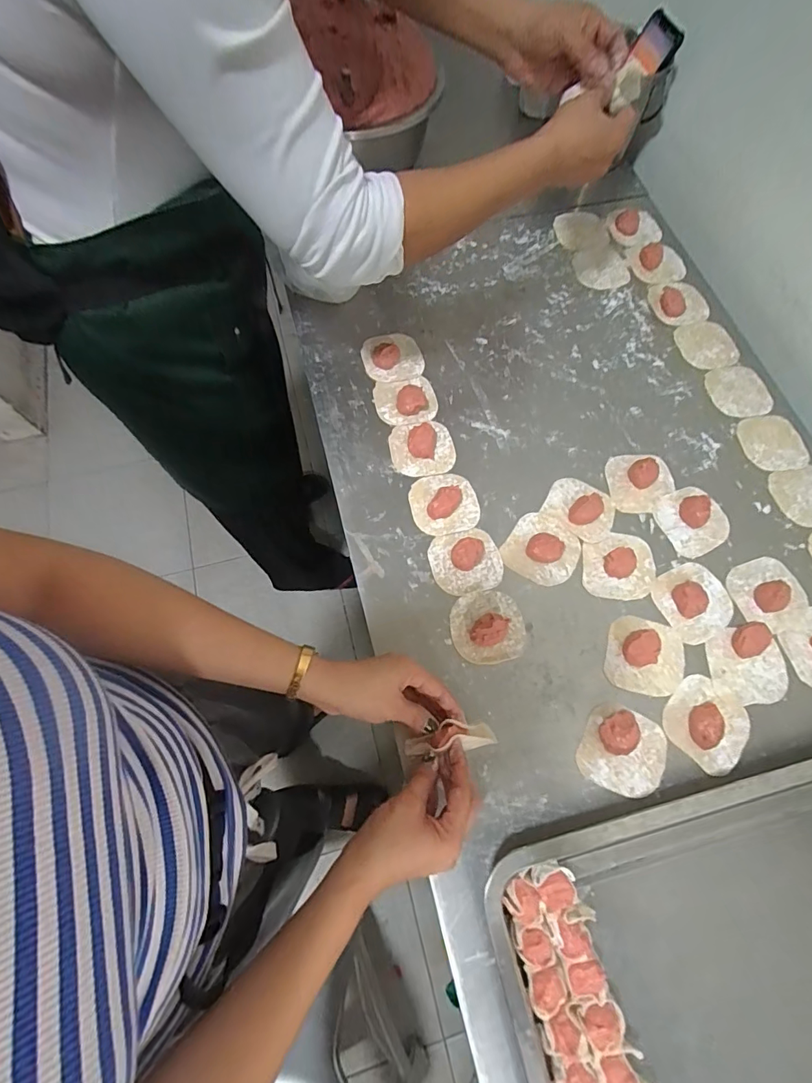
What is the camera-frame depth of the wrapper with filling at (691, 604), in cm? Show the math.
Edge pixels: (670, 568), (716, 633)
Actual size across the line of sight ≈ 8.6 cm
Size in the image = √((716 − 670)² + (633 − 568)²) = 80 px
Focal length ≈ 460 px
Depth = focal length × actual size / size in the image = 460 × 8.6 / 80 = 49.5 cm
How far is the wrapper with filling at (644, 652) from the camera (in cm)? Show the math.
Edge pixels: (604, 661), (685, 661)
Actual size across the line of sight ≈ 8.4 cm
Size in the image = 685 − 604 = 81 px
Depth = focal length × actual size / size in the image = 460 × 8.4 / 81 = 47.7 cm
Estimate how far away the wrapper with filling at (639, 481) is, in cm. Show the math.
Edge pixels: (607, 484), (674, 484)
Actual size across the line of sight ≈ 8.1 cm
Size in the image = 674 − 607 = 67 px
Depth = focal length × actual size / size in the image = 460 × 8.1 / 67 = 55.6 cm
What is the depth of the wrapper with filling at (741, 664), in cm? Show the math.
Edge pixels: (746, 623), (746, 706)
Actual size across the line of sight ≈ 8.7 cm
Size in the image = 706 − 623 = 83 px
Depth = focal length × actual size / size in the image = 460 × 8.7 / 83 = 48.2 cm
